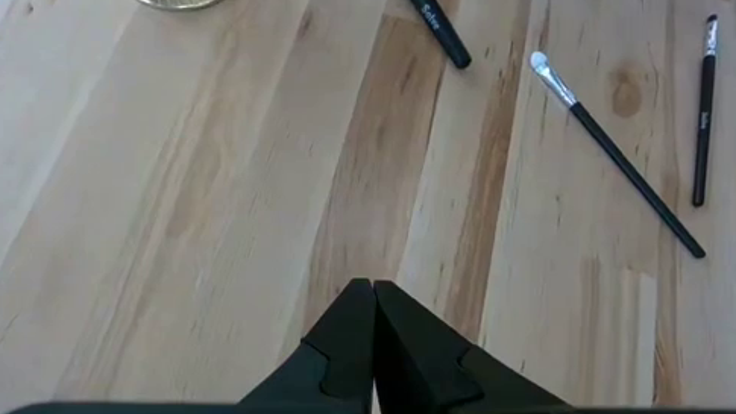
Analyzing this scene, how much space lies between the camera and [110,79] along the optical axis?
253mm

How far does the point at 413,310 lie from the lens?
0.089 meters

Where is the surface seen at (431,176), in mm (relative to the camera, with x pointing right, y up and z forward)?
(33, 16, 262)

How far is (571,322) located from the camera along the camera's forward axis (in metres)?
0.245

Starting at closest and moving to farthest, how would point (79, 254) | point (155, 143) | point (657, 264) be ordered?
point (79, 254)
point (155, 143)
point (657, 264)

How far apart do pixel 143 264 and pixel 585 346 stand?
214 millimetres

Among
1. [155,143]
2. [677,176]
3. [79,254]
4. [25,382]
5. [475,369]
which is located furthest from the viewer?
[677,176]

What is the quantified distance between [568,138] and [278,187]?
0.539ft

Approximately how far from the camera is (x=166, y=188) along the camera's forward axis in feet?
0.777

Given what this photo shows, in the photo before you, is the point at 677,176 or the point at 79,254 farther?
the point at 677,176

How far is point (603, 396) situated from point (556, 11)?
0.746 ft

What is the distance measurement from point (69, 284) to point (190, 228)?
59mm

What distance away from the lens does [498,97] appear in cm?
28.7

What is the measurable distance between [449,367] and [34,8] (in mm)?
306

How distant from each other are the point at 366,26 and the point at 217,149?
0.116 metres

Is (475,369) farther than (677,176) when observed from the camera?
No

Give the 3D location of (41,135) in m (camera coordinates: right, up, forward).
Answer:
(-0.164, 0.036, 0.236)

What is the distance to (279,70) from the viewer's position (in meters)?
0.271

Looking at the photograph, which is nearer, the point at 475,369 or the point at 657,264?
the point at 475,369

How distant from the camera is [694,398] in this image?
0.791 ft

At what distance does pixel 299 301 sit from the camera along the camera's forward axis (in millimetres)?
228

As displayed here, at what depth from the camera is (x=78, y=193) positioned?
22.9cm

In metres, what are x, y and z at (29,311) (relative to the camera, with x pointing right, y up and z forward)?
(-0.151, -0.047, 0.206)
